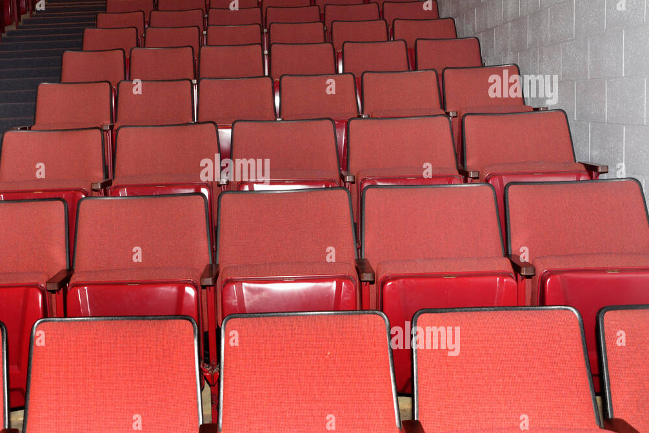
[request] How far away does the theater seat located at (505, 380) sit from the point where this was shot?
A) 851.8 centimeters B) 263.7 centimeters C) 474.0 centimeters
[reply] B) 263.7 centimeters
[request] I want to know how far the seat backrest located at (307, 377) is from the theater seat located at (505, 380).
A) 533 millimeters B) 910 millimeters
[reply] A) 533 millimeters
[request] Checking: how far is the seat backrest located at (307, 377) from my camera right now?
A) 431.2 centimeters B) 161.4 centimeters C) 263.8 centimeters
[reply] C) 263.8 centimeters
